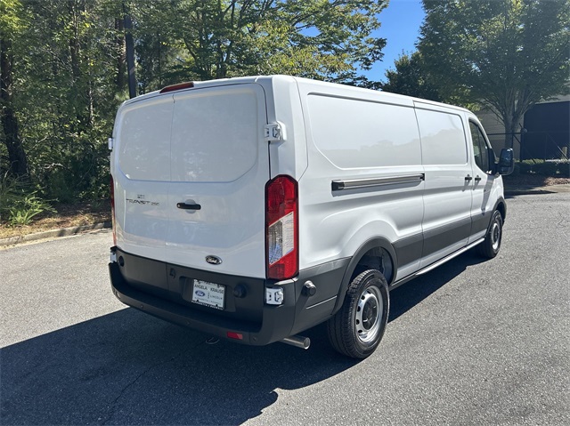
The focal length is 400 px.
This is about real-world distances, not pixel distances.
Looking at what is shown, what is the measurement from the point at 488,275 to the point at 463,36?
12.8 m

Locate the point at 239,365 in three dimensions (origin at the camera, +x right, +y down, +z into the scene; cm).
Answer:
(-36, 120, 319)

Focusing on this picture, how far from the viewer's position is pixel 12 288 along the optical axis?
5141 millimetres

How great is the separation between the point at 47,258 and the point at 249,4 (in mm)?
10584

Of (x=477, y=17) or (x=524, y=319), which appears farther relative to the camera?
(x=477, y=17)

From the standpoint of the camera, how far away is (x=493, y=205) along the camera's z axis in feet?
19.0

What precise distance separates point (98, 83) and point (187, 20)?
3.18 m

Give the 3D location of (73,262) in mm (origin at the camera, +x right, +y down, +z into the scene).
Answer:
(-3314, 781, 6316)

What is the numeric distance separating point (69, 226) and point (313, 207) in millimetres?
7988

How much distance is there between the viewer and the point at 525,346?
11.0ft

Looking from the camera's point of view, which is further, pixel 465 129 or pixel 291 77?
pixel 465 129

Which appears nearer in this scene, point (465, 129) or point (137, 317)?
point (137, 317)

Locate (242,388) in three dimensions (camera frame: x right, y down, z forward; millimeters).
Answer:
(-302, 1251, 2875)

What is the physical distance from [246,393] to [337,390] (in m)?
0.64

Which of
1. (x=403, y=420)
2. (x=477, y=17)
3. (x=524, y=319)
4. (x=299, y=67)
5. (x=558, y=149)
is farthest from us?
(x=558, y=149)

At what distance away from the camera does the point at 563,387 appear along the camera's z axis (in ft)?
9.15

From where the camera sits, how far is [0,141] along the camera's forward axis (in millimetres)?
10719

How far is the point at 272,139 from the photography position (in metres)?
2.49

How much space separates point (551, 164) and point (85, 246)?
17.4 m

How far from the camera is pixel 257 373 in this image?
306 cm

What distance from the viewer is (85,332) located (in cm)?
384

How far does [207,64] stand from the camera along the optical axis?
12.1m

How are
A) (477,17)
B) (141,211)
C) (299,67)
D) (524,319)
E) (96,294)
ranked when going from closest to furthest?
(141,211)
(524,319)
(96,294)
(299,67)
(477,17)
